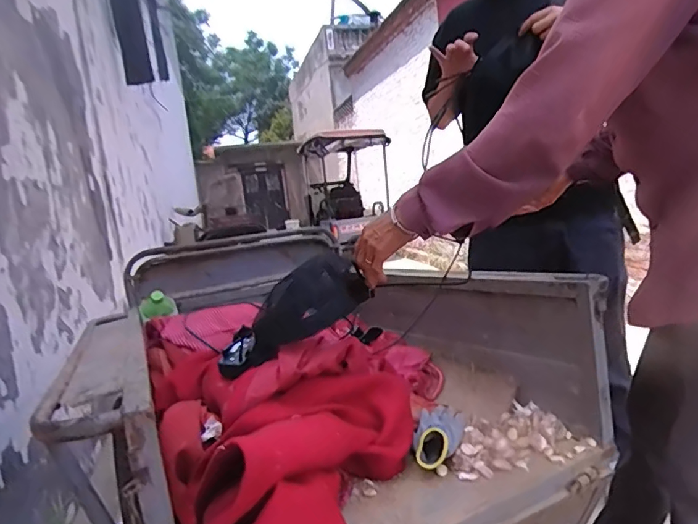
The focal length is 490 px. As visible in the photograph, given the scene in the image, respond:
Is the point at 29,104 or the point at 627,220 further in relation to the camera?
the point at 29,104

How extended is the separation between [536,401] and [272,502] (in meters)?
0.51

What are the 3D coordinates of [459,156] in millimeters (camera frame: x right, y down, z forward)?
(145, -138, 638)

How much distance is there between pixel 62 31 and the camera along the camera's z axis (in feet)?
5.34

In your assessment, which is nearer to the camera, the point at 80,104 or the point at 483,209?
the point at 483,209

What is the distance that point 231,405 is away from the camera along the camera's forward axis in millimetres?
760

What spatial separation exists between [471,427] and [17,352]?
3.588 feet

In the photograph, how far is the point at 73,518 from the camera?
1.23 m

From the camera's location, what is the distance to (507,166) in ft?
1.99

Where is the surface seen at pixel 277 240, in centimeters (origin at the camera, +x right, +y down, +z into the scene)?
(-21.6, -6.5, 151.8)

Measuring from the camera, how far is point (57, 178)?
152.5 centimetres

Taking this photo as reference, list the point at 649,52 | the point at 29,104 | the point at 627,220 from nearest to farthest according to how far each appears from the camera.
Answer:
the point at 649,52 → the point at 627,220 → the point at 29,104

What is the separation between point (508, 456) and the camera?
74.6cm

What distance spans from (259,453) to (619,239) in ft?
3.29

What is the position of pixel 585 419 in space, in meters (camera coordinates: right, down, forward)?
(0.380, 0.252, 0.768)

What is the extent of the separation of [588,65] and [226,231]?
1.10m

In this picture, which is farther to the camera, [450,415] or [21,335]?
[21,335]

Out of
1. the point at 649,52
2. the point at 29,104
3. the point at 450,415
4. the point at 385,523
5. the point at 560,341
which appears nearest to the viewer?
the point at 649,52

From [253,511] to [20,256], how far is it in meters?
1.12

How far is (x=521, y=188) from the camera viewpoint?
61.5cm

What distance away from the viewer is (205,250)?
1.38m

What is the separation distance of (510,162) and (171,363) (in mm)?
743

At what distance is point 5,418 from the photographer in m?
1.15
